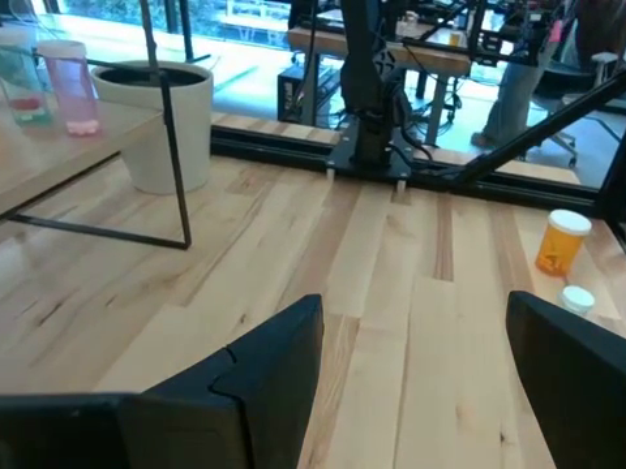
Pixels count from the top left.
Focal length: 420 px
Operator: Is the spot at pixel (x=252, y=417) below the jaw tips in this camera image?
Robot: Yes.
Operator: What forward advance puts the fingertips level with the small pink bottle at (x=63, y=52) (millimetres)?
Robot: 208 mm.
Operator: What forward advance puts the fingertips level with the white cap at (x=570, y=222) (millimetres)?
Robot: 350 mm.
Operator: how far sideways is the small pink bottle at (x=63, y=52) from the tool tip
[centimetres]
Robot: Left: 22.0 cm.
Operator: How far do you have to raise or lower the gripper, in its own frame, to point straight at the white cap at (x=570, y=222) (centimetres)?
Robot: Down: 8.7 cm.
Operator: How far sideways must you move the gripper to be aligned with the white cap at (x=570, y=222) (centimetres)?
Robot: Right: 20.5 cm.
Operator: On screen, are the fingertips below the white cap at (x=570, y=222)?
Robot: Yes.
